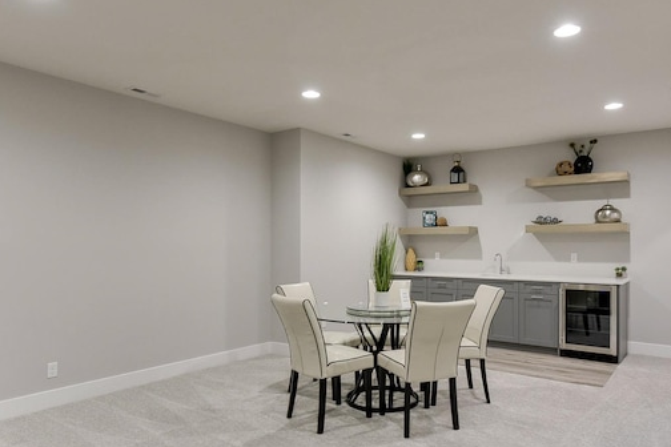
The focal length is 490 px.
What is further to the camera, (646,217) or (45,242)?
(646,217)

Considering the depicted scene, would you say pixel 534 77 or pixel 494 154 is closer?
pixel 534 77

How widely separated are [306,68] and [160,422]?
9.29 ft

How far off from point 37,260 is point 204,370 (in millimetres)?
1869

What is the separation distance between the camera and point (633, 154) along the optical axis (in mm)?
5647

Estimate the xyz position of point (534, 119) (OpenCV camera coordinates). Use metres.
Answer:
(2.10, -1.10, 5.12)

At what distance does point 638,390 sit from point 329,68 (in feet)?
12.5

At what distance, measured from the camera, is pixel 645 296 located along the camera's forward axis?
5497 mm

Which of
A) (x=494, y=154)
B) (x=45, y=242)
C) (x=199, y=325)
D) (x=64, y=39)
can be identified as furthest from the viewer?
(x=494, y=154)

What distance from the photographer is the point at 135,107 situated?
15.6 ft

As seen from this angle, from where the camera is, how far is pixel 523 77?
153 inches

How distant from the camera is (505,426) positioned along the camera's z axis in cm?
333

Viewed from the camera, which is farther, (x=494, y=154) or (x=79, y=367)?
(x=494, y=154)

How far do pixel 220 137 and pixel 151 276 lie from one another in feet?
5.46

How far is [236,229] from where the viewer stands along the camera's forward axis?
5.58 metres

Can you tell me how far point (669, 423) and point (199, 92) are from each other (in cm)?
459

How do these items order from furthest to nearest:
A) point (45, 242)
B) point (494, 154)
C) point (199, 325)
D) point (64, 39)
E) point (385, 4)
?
1. point (494, 154)
2. point (199, 325)
3. point (45, 242)
4. point (64, 39)
5. point (385, 4)

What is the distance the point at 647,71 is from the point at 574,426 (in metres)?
2.72

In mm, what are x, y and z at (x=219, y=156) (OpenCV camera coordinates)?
(-1245, -719, 5460)

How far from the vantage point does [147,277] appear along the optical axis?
4.76m

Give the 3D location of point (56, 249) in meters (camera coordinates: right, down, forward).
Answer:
(-2.24, 0.22, 4.15)

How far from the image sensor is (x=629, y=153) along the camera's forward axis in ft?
18.6

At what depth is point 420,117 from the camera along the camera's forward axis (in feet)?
17.0
